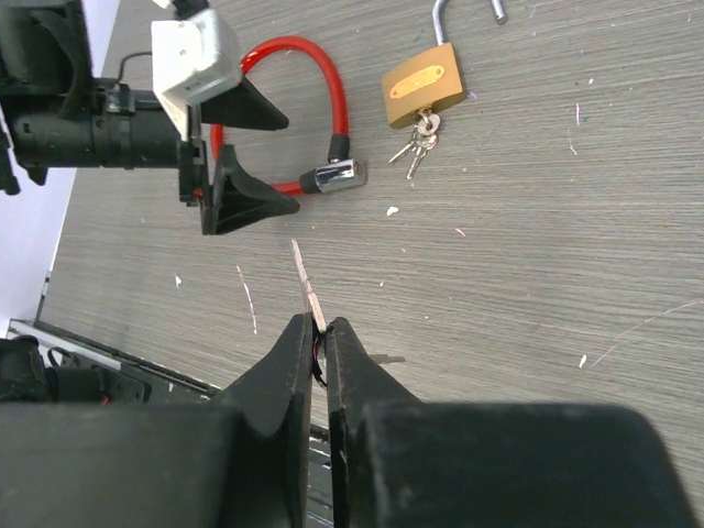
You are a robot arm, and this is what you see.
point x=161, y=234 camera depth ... 0.577m
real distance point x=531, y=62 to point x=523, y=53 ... 0.012m
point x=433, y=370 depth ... 0.359m
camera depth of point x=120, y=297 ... 0.601m
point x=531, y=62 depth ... 0.367m
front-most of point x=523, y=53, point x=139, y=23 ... point x=523, y=53
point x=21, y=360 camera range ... 0.480m
